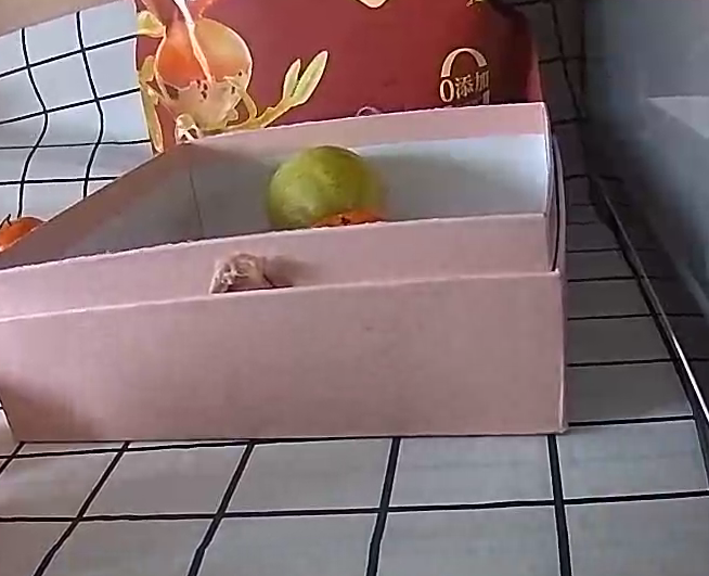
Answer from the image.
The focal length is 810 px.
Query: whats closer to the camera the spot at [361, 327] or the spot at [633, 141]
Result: spot at [361, 327]
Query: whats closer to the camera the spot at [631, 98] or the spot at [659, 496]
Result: spot at [659, 496]
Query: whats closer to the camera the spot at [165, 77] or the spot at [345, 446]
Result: spot at [345, 446]
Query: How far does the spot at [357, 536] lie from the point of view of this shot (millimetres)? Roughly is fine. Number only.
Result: 203
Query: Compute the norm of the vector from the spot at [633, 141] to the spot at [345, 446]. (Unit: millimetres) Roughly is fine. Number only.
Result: 179
